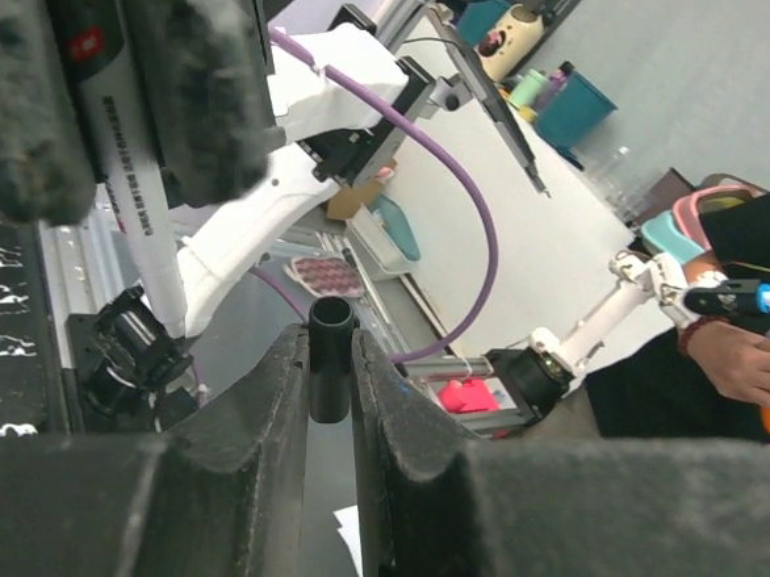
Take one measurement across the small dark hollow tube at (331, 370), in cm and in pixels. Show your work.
Actual size ≈ 3.0 cm
Opposite edges: (331, 297), (331, 422)
Size in the image = 422 − 297 = 125 px
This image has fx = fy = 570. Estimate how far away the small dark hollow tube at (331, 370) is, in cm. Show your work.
Distance from the camera = focal length × actual size / size in the image = 570 × 3.0 / 125 = 13.7 cm
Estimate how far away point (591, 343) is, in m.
1.03
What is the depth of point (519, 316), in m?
2.37
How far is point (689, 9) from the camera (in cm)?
224.7
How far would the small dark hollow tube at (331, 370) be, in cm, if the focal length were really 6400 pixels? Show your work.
Distance from the camera = focal length × actual size / size in the image = 6400 × 3.0 / 125 = 153.6 cm
